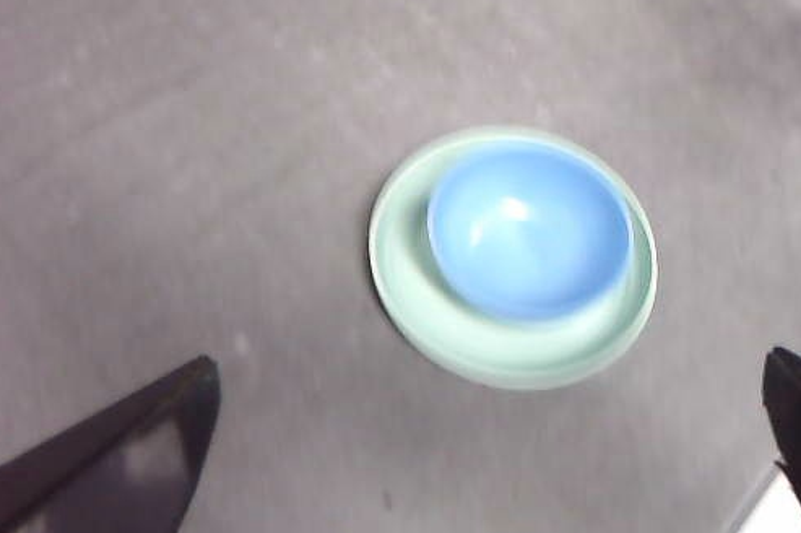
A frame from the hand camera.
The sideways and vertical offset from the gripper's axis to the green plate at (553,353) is 0.038 meters right and 0.198 meters down.
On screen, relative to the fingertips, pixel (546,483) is lower.
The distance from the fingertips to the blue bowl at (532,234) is 0.417 meters.
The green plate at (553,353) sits 0.375 meters from the gripper's fingertips.
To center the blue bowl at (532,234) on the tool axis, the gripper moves 0.026 meters right and 0.145 meters down.
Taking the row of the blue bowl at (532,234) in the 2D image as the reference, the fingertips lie below it.
